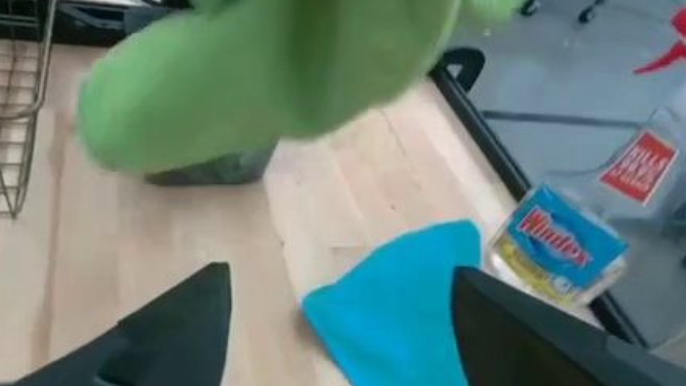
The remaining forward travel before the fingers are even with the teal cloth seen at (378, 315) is 9.6 in.
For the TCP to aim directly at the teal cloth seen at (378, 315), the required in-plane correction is 2.1 in right and 6.8 in down.
